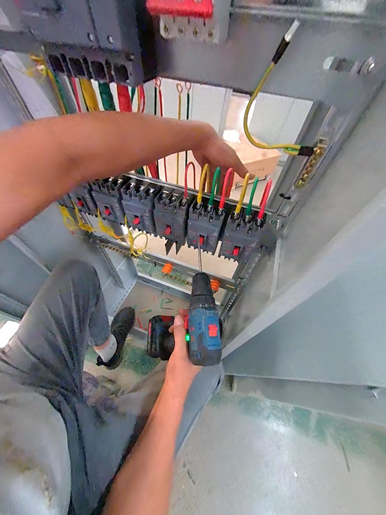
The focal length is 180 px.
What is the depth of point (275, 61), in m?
0.23
